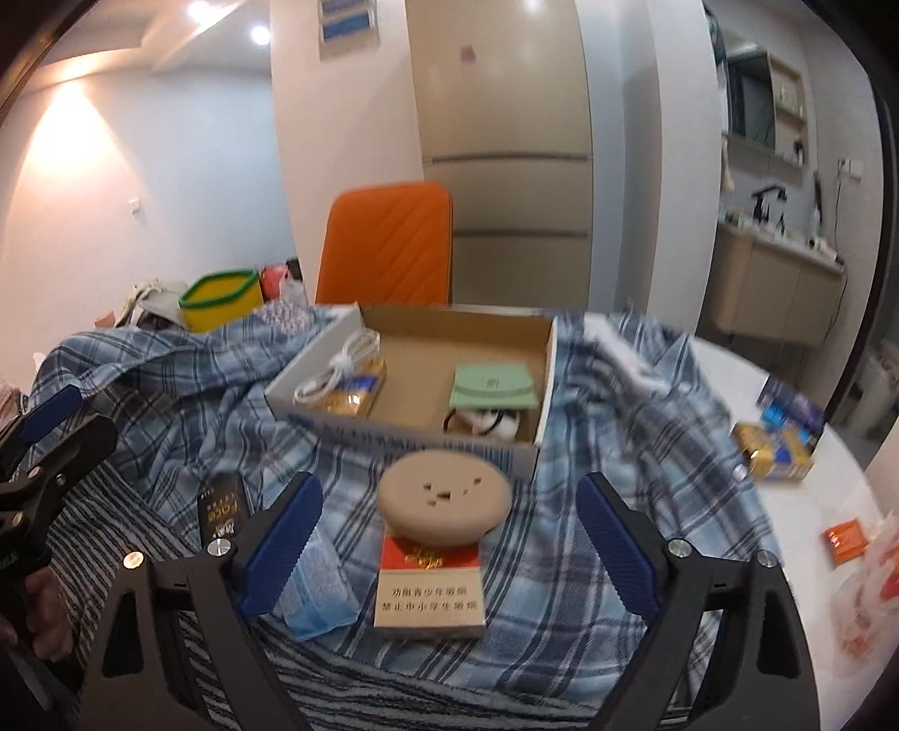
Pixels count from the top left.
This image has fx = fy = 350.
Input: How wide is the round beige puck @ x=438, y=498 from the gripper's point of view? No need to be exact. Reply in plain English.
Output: I'd say 3 inches.
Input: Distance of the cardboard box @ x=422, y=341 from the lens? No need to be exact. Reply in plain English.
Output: Its depth is about 16 inches.
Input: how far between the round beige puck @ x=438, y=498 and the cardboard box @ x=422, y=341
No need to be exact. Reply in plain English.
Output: That's roughly 9 inches.
